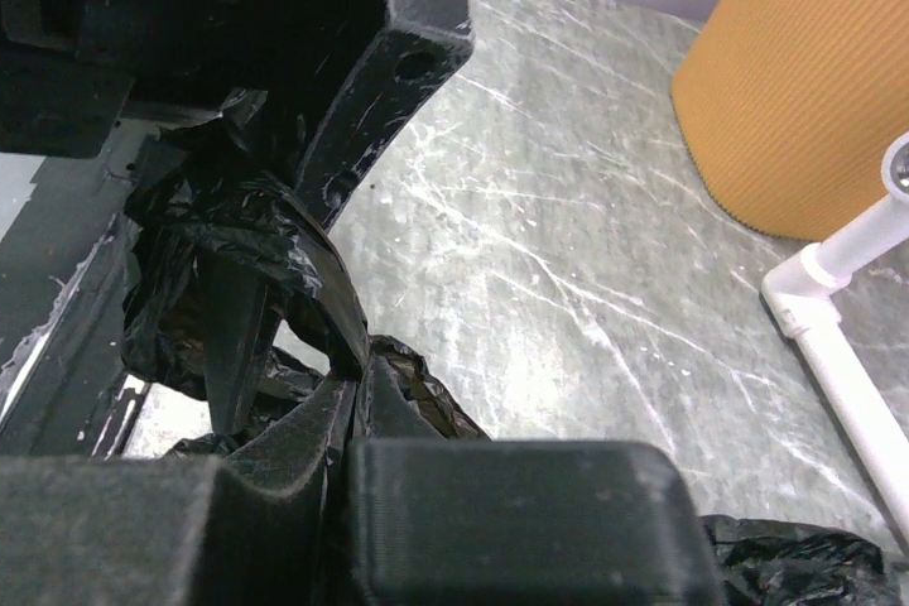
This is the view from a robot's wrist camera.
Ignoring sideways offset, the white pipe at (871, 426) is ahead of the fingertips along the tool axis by 3 inches.
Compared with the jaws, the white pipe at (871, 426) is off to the right.
